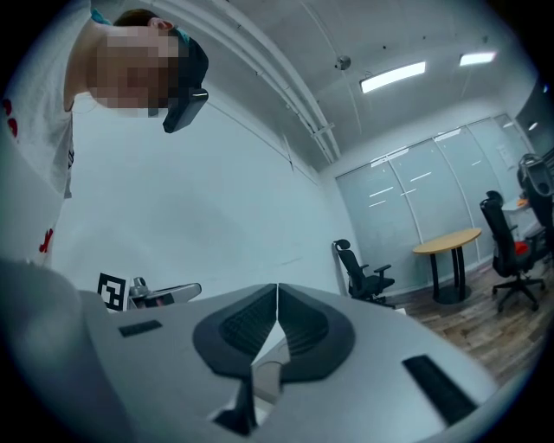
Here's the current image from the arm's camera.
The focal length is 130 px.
[request] Where along the depth axis is the spot at pixel <328, 160>, counting from the camera?
Options: 4.665 m | 2.359 m
[reply] 2.359 m
[request] Where along the depth axis is the spot at pixel <171, 250>, counting from the camera?
Options: 0.177 m | 0.694 m | 0.350 m
[reply] 0.350 m
[request] Where along the depth axis is the spot at pixel <327, 286>, counting from the camera?
Options: 0.576 m | 1.226 m
[reply] 1.226 m
[request] Where along the depth axis is the spot at pixel <317, 279>, counting from the camera?
Options: 1.545 m | 2.216 m | 1.078 m | 3.179 m
[reply] 1.078 m
[request] Where along the depth axis is the spot at pixel <297, 248>, counting from the camera?
Options: 0.972 m | 2.112 m | 0.448 m
[reply] 0.972 m
[request] Where along the depth axis is the spot at pixel <342, 247>, counting from the camera?
Options: 3.192 m | 1.602 m | 6.362 m
[reply] 1.602 m
